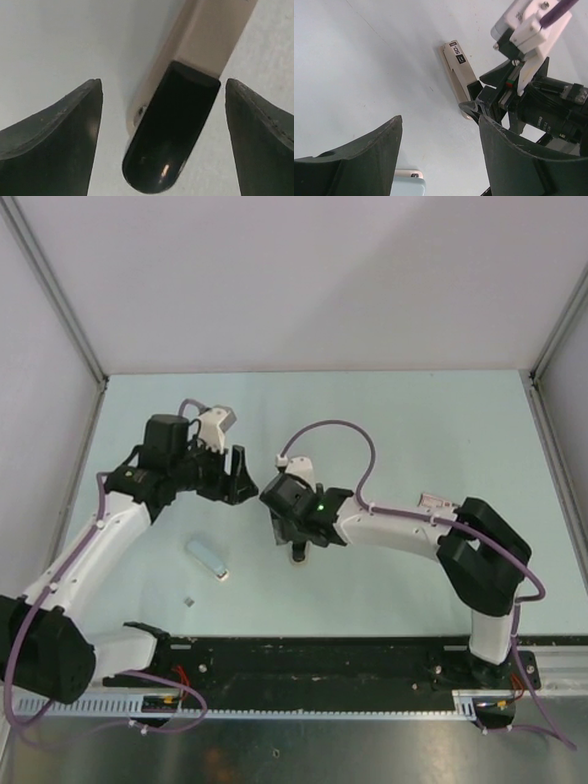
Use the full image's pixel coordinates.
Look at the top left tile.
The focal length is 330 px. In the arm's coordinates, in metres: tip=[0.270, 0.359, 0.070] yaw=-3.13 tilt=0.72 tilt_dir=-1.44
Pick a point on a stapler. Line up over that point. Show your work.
Stapler: pixel (216, 18)
Spot straight below the gripper: (160, 88)
Offset right in the picture ≈ 0.025 m
Offset up in the picture ≈ 0.031 m
Picture right, in the arm's axes = (cos(yaw), sin(yaw)) = (cos(-3.13), sin(-3.13)) = (-1.000, -0.012)
Picture up, in the arm's axes = (-sin(yaw), cos(yaw)) = (0.012, -1.000)
Move = offset right * picture right + offset up * picture up = 0.025 * (-1.000, -0.012) + 0.031 * (0.012, -1.000) = (-0.025, -0.031) m
Goal = tip + move = (0.270, 0.359) + (-0.025, -0.031) = (0.245, 0.328) m
Distance to move = sqrt((-0.025)^2 + (-0.031)^2) = 0.040 m
Lined up before moving (within 0.02 m)? 0.040 >= 0.02, so no
